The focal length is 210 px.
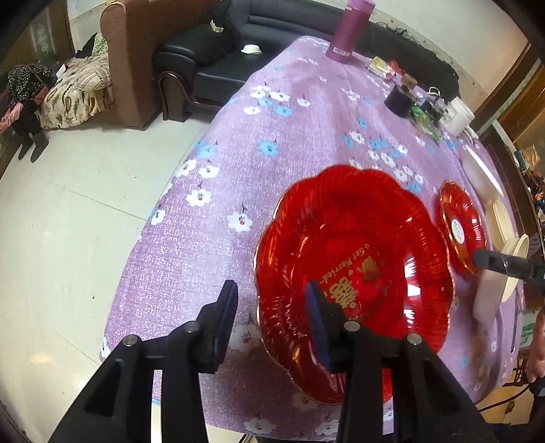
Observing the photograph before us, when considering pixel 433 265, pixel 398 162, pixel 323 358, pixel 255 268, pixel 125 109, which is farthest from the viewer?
pixel 125 109

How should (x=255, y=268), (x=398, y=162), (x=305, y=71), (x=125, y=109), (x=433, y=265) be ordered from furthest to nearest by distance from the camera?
(x=125, y=109), (x=305, y=71), (x=398, y=162), (x=433, y=265), (x=255, y=268)

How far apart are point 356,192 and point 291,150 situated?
3.48 inches

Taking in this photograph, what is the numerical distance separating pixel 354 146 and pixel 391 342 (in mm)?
254

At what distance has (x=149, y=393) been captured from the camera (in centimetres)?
4.9

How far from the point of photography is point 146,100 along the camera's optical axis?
39.15 inches

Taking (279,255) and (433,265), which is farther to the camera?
(433,265)

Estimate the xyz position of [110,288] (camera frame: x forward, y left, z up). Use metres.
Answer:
(0.737, 0.753, -0.303)

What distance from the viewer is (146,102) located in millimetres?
1005

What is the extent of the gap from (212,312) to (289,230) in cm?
8.2

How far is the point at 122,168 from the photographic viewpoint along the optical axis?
100.3cm

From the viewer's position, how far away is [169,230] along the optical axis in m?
0.164

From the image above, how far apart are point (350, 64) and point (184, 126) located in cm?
111.5

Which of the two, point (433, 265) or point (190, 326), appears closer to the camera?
point (190, 326)

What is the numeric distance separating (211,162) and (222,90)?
3.307 ft

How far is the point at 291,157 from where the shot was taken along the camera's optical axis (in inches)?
8.81

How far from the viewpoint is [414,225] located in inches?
7.40

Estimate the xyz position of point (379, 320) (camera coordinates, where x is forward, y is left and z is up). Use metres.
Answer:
(0.172, -0.104, -0.095)

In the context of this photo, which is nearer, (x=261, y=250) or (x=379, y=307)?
(x=261, y=250)

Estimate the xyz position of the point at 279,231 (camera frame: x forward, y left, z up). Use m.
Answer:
(0.142, -0.005, -0.007)

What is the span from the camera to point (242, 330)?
0.467 feet

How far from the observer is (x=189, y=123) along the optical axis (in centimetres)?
122.2

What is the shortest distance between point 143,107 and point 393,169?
1.387 metres
